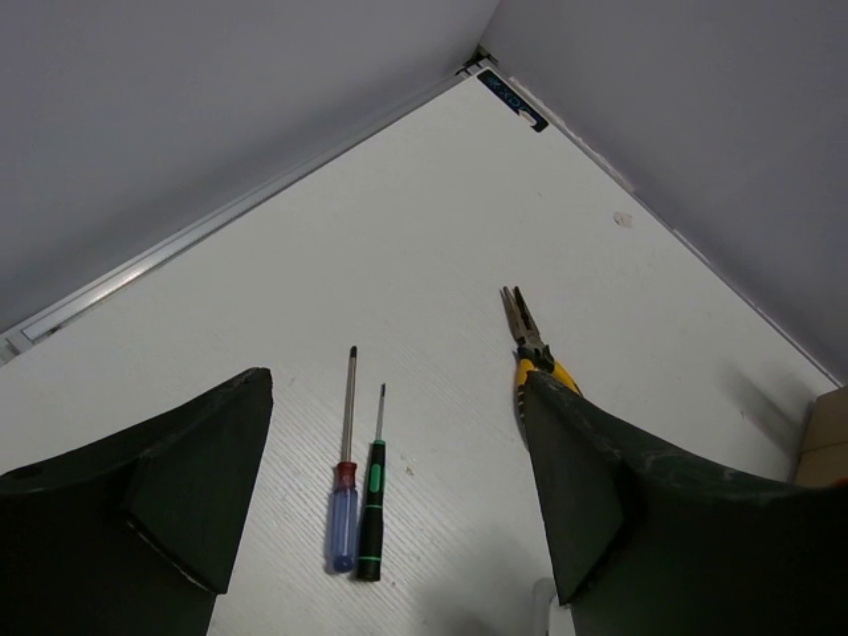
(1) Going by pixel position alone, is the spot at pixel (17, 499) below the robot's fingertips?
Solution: yes
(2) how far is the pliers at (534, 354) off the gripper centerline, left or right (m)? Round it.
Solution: 0.12 to the right
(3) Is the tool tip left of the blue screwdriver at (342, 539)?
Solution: no
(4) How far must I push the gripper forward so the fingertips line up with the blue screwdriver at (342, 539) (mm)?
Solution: 27
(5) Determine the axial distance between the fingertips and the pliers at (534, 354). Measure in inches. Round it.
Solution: 8
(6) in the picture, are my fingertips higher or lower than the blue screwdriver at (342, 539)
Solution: higher
